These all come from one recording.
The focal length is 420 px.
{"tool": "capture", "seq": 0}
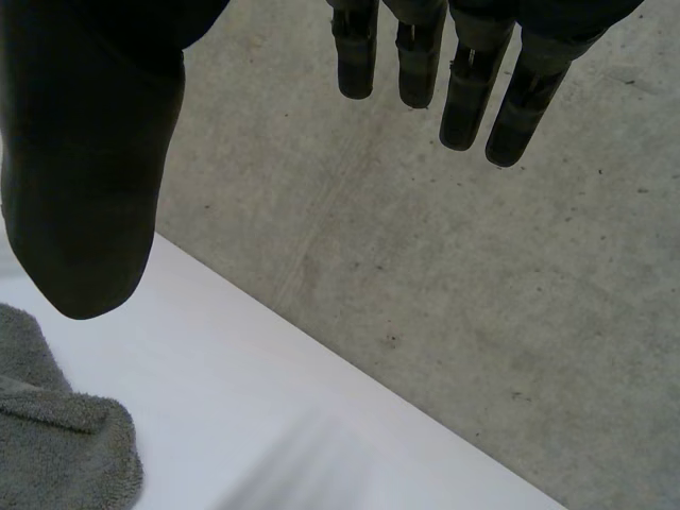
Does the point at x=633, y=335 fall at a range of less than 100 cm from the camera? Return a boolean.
True
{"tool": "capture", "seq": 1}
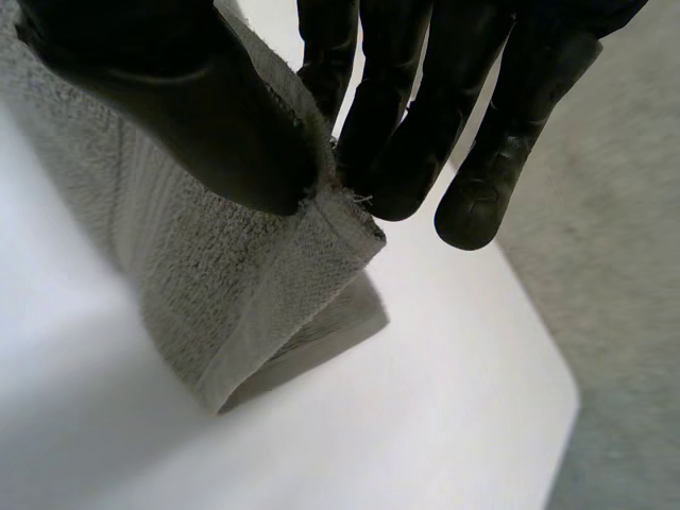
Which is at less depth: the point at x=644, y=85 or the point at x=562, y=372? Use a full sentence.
Of the point at x=644, y=85 and the point at x=562, y=372, the one in front from the camera's view is the point at x=644, y=85.
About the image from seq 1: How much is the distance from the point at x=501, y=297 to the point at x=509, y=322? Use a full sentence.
Going straight from the point at x=501, y=297 to the point at x=509, y=322 covers 4.1 cm.
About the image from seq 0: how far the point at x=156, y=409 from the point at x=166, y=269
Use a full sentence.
Measured in 3D, the distance from the point at x=156, y=409 to the point at x=166, y=269 is 31.8 cm.
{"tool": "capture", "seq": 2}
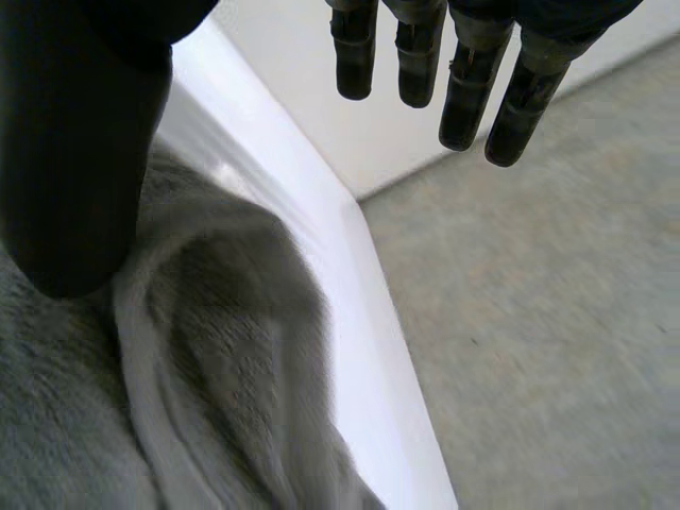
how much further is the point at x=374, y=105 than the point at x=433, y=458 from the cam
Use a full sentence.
The point at x=374, y=105 is farther from the camera than the point at x=433, y=458 by 16.0 cm.
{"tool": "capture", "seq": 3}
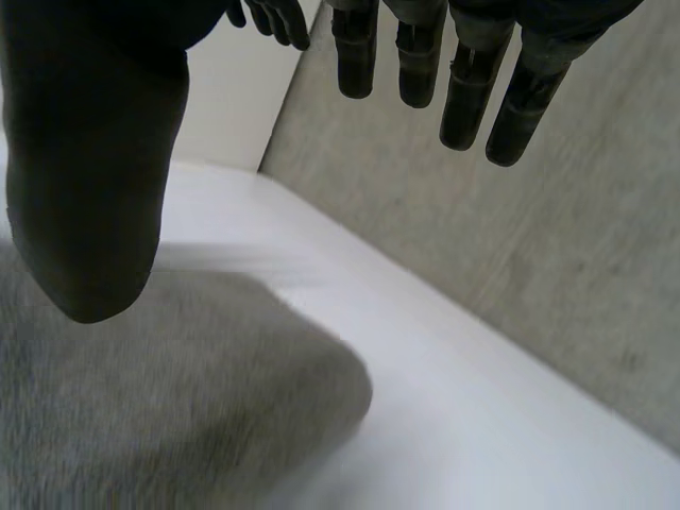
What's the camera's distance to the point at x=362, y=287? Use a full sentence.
Seen from the camera, the point at x=362, y=287 lies at a depth of 60.1 cm.
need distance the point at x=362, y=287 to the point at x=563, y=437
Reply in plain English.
Straight-line distance, the point at x=362, y=287 to the point at x=563, y=437: 29.9 cm.
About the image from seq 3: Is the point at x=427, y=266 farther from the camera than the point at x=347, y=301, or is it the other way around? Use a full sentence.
Comparing how far the point at x=427, y=266 and the point at x=347, y=301 are from the camera, the farther is the point at x=427, y=266.
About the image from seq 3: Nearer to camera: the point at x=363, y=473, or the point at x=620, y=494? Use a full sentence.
Between the point at x=620, y=494 and the point at x=363, y=473, the nearer to the camera turns out to be the point at x=363, y=473.
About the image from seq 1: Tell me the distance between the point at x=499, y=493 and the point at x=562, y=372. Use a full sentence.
The real-world distance between the point at x=499, y=493 and the point at x=562, y=372 is approximately 29.9 cm.
